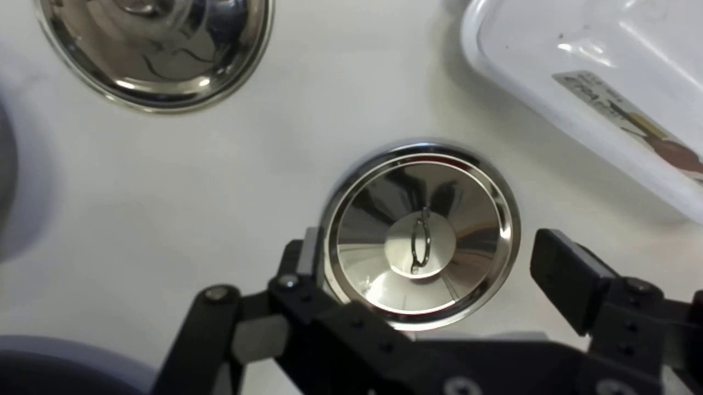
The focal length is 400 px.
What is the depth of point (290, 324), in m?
0.110
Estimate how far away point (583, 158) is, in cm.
19.7
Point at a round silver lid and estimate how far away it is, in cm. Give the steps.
Position in the image: (420, 220)
Edges: (336, 192), (506, 276)
Span in the image = sqrt((506 - 336)^2 + (276 - 192)^2) = 190 px
Actual span ≈ 10.0 cm
Distance from the camera = focal length * actual span / span in the image = 400 * 10.0 / 190 = 21.1 cm
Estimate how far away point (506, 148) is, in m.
0.193
